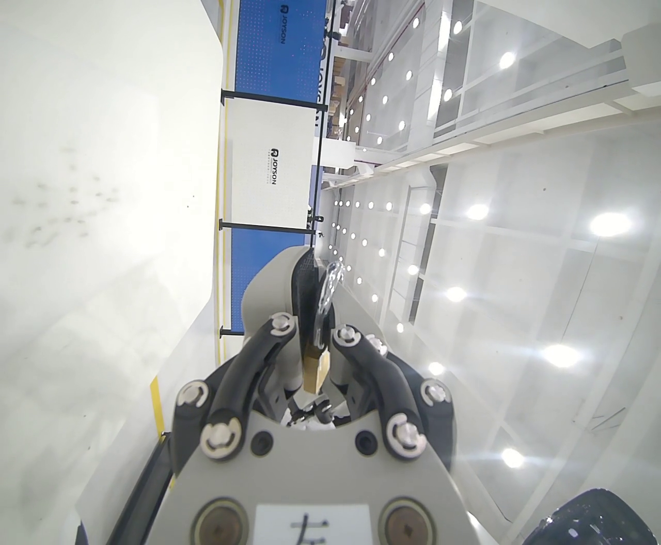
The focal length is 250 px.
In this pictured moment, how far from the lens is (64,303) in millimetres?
196

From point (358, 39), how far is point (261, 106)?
12935 mm

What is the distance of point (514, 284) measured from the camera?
6.603 m

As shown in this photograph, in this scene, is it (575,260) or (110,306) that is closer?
(110,306)

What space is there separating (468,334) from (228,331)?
7124 mm

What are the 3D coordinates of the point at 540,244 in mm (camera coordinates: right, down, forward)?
(5664, -742, 6117)

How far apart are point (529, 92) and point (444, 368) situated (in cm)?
831.0

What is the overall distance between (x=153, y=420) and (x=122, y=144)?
224.7cm

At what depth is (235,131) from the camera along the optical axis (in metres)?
2.813

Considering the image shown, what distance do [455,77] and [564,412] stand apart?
1064.2cm

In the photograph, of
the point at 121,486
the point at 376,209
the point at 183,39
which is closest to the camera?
the point at 183,39

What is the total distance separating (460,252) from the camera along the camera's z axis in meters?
8.240

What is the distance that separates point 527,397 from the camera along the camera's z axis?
599.5 centimetres

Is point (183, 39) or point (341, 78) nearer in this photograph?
point (183, 39)

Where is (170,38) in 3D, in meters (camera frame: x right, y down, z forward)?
(-0.196, -0.303, 0.293)

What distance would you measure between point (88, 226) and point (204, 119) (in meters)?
0.364

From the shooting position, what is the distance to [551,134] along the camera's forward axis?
5678 mm

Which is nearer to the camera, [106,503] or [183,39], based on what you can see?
[183,39]

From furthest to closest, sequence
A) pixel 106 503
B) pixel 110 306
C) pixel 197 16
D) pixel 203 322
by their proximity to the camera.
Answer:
pixel 203 322, pixel 106 503, pixel 197 16, pixel 110 306

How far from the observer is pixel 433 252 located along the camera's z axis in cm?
924.7

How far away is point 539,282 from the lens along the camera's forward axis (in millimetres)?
6065

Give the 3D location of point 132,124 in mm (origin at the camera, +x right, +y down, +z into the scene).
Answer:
(-202, -160, 250)

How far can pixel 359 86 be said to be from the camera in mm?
11604
